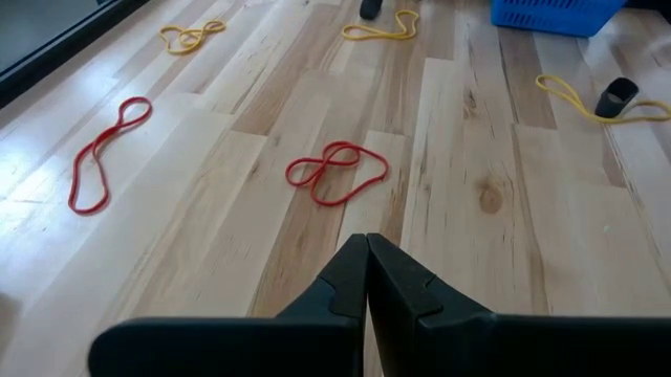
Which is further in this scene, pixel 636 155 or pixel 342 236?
pixel 636 155

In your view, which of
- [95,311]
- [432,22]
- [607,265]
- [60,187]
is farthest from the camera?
[432,22]

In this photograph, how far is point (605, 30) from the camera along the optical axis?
1.445ft

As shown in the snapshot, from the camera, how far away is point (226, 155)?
297mm

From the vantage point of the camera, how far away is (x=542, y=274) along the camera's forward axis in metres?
0.23

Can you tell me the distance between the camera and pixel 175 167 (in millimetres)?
289

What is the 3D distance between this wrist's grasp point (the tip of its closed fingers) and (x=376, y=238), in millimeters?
9

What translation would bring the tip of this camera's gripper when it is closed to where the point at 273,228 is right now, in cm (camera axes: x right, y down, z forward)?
(-5.8, 0.8, 14.1)

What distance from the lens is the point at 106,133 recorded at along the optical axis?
0.31m

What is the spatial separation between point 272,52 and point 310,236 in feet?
0.85

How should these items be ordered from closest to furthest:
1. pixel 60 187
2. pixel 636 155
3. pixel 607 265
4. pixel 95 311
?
1. pixel 95 311
2. pixel 607 265
3. pixel 60 187
4. pixel 636 155

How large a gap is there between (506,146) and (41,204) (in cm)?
39.1

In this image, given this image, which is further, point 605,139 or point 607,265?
point 605,139

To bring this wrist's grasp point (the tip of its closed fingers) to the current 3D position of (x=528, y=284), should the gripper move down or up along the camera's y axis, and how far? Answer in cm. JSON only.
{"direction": "down", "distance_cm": 4.3}

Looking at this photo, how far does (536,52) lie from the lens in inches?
16.03

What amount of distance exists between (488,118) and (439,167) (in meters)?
0.09

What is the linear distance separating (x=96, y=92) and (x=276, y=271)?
293mm

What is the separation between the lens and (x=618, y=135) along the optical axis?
31.4cm

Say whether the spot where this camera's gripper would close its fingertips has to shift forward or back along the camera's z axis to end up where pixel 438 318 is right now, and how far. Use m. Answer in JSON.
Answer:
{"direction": "back", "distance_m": 0.053}

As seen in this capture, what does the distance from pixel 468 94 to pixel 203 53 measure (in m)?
0.31

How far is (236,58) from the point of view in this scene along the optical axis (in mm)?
398

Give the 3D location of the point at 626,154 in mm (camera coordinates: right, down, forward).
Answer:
(257, -33, 299)

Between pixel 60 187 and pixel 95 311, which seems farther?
pixel 60 187

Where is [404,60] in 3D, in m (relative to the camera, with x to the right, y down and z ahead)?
(0.078, -0.154, 0.396)

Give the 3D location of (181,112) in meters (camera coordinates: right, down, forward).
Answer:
(-0.154, -0.078, 0.334)

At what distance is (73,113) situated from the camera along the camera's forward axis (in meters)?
0.33

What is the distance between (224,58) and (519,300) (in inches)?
15.06
